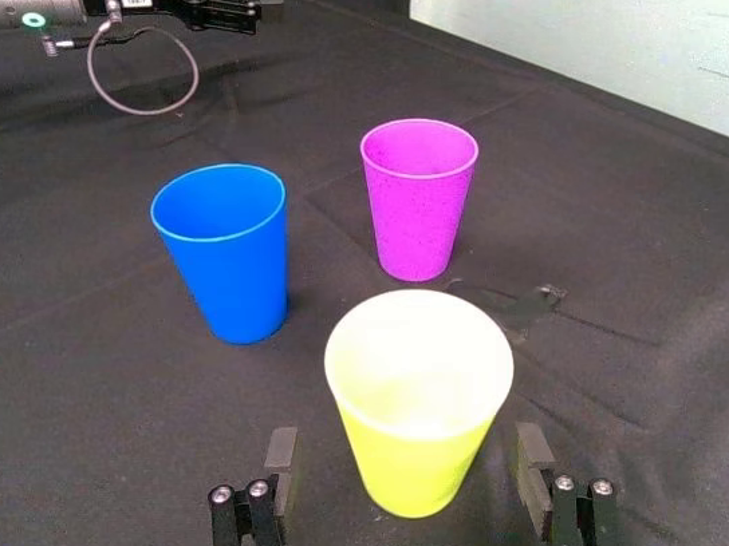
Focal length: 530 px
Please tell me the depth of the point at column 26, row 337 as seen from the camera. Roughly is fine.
About 300mm
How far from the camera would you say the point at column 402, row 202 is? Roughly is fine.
About 277mm
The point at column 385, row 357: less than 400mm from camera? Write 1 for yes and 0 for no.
1
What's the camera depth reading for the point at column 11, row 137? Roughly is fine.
About 476mm
